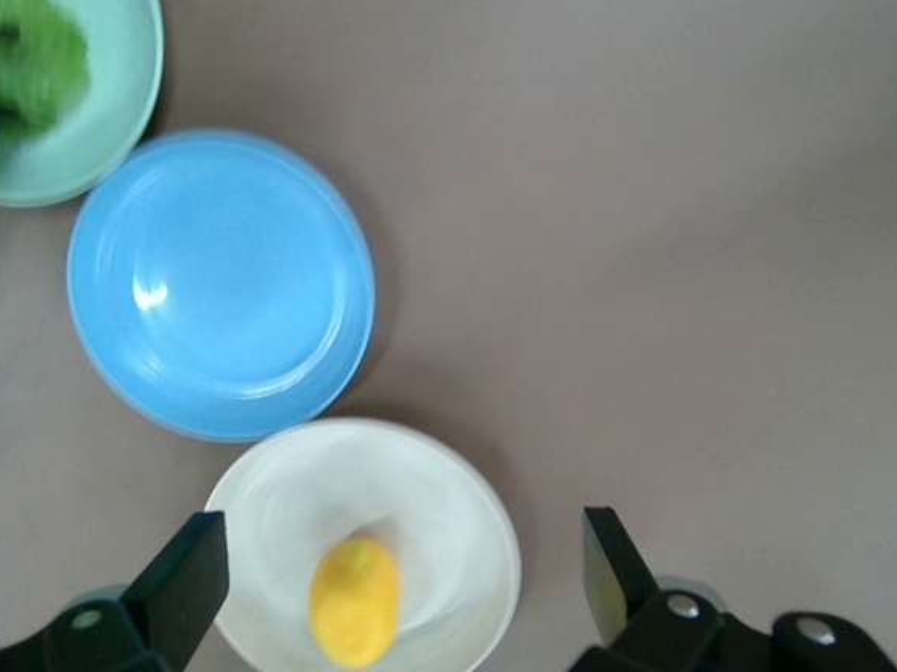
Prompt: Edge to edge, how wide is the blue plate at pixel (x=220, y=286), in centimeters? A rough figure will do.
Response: 20

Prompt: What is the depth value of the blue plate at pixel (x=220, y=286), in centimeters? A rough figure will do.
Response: 40

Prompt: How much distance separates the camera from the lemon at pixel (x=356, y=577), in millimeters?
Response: 391

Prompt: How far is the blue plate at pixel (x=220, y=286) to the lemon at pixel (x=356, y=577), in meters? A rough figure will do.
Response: 0.21

